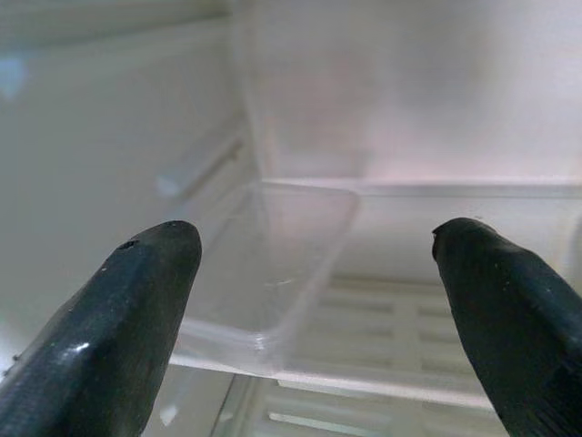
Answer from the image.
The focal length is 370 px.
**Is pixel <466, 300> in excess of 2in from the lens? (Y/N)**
Y

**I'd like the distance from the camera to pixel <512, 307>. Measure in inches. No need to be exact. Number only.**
3

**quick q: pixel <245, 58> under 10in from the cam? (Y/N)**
N

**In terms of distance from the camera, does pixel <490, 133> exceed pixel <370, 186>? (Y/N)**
N

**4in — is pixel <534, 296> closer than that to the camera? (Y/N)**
Y

